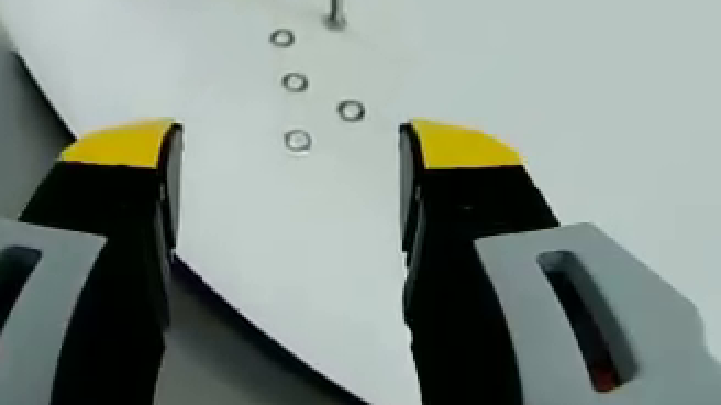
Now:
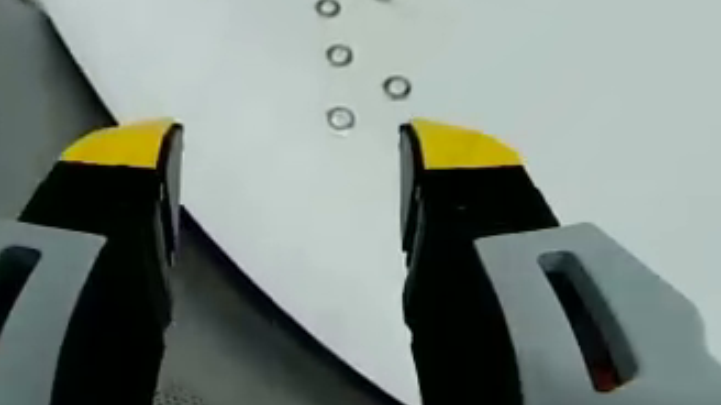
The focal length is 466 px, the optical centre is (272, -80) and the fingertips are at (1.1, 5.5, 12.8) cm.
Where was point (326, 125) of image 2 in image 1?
[284, 147]
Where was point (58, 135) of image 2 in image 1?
[31, 169]
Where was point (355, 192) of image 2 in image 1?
[315, 209]
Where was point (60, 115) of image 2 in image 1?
[32, 150]
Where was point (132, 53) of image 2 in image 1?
[99, 88]
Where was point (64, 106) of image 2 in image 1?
[36, 141]
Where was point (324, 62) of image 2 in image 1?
[280, 89]
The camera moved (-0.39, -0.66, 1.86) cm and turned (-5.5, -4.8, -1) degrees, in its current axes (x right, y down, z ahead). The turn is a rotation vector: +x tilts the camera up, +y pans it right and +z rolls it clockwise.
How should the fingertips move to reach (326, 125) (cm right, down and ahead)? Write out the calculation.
In image 1: (284, 147)
Lens distortion: too large to triangulate
Depth by eye ≈ 26.4 cm
Right of the camera ≈ 3.3 cm
Down from the camera ≈ 12.5 cm
From the fingertips = (right, down, depth) - fingertips = (3.3, 12.5, 26.4) - (1.1, 5.5, 12.8) = (2.2, 7.0, 13.6) cm
Is that point where the fingertips would close? no
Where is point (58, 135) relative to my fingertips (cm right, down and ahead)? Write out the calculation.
In image 1: (31, 169)
Lens distortion: too large to triangulate
Depth by eye ≈ 25.6 cm
Right of the camera ≈ -13.9 cm
Down from the camera ≈ 13.9 cm
From the fingertips = (right, down, depth) - fingertips = (-13.9, 13.9, 25.6) - (1.1, 5.5, 12.8) = (-15.0, 8.4, 12.8) cm
Is that point where the fingertips would close? no
